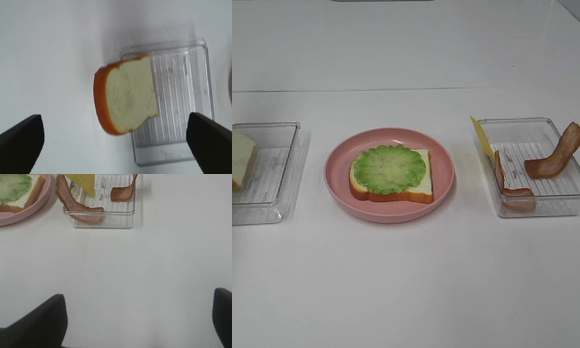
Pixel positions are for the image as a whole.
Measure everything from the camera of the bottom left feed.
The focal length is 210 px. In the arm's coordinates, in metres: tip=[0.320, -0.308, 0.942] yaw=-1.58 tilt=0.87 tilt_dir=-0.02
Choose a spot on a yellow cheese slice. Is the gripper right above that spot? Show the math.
Yellow cheese slice: at (79, 174)
Spot straight below the gripper: (132, 344)
Offset right in the picture ≈ -0.111 m
Offset up in the picture ≈ 0.330 m
Picture right, in the arm's axes = (cos(yaw), sin(yaw)) = (cos(-1.58), sin(-1.58)) = (-0.009, -1.000)
Picture up, in the arm's axes = (-sin(yaw), cos(yaw)) = (1.000, -0.009)
Move = offset right × picture right + offset up × picture up = -0.111 × (-0.009, -1.000) + 0.330 × (1.000, -0.009) = (0.331, 0.108) m
New position = tip + move = (0.320, -0.308) + (0.331, 0.108) = (0.651, -0.200) m
Distance to move = √(0.331² + 0.108²) = 0.348 m
Lined up (within 0.02 m)? 0.348 ≥ 0.02, so no
